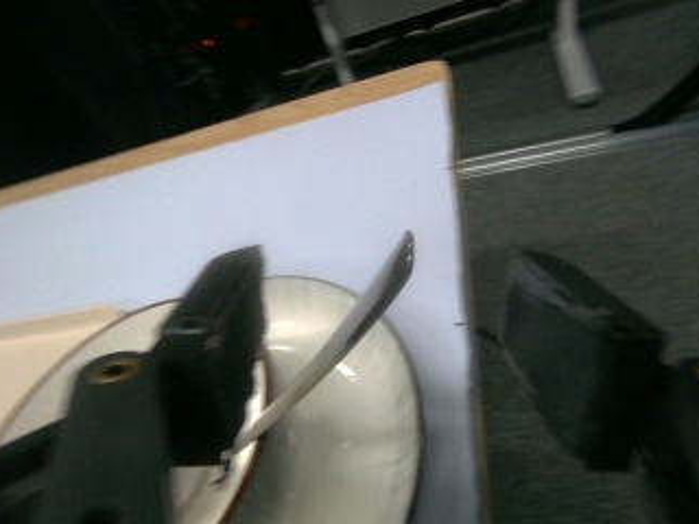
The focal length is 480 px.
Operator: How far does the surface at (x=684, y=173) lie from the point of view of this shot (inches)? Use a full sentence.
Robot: From where the picture was taken, the surface at (x=684, y=173) is about 43.1 inches away.
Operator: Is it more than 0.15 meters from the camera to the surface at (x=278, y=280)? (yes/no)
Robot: Yes.
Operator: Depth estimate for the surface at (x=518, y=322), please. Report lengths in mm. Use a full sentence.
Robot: In this image, the depth of the surface at (x=518, y=322) is roughly 91 millimeters.
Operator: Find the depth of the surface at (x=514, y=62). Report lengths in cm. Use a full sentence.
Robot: Measured from the camera, the surface at (x=514, y=62) is 169.5 centimeters away.
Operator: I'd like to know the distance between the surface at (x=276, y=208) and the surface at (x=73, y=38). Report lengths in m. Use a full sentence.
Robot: The actual distance between the surface at (x=276, y=208) and the surface at (x=73, y=38) is close to 1.359 meters.
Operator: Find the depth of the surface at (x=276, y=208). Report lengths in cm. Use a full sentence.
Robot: From the lens, the surface at (x=276, y=208) is about 35.4 centimeters away.
